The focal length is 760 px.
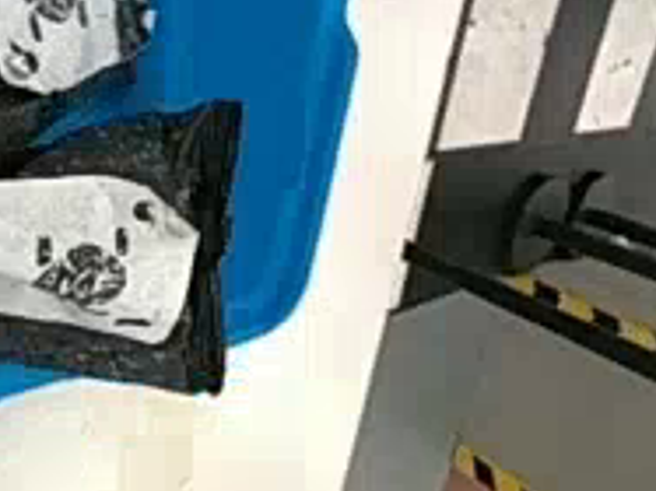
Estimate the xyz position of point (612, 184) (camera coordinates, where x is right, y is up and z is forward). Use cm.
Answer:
(98.0, 21.8, 284.7)

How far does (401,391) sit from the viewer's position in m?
2.32

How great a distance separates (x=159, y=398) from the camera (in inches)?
15.26

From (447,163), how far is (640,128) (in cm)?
118.7

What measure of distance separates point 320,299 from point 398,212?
76 mm

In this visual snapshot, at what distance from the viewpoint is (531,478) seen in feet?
8.44

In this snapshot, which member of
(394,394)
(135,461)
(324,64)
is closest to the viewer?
(324,64)

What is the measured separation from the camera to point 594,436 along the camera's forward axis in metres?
2.42

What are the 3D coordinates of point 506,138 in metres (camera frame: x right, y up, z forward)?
(0.482, 0.298, 2.198)

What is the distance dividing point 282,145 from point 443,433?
248.2 centimetres

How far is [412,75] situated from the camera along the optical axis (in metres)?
0.44

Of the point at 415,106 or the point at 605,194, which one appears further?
the point at 605,194

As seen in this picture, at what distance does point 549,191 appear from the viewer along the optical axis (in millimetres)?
2449

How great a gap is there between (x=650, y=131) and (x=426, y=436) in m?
1.40

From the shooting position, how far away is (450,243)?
219.5cm

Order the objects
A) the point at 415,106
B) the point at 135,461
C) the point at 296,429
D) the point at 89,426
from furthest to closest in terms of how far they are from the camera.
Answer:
the point at 296,429
the point at 415,106
the point at 135,461
the point at 89,426

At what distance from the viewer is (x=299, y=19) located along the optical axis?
0.908 ft

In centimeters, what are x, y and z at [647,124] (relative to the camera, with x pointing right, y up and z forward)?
(112.5, 43.7, 291.9)

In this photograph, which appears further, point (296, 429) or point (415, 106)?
point (296, 429)

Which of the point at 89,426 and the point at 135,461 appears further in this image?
the point at 135,461

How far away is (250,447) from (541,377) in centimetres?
217.2

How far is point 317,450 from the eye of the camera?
525mm

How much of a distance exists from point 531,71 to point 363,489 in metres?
1.33
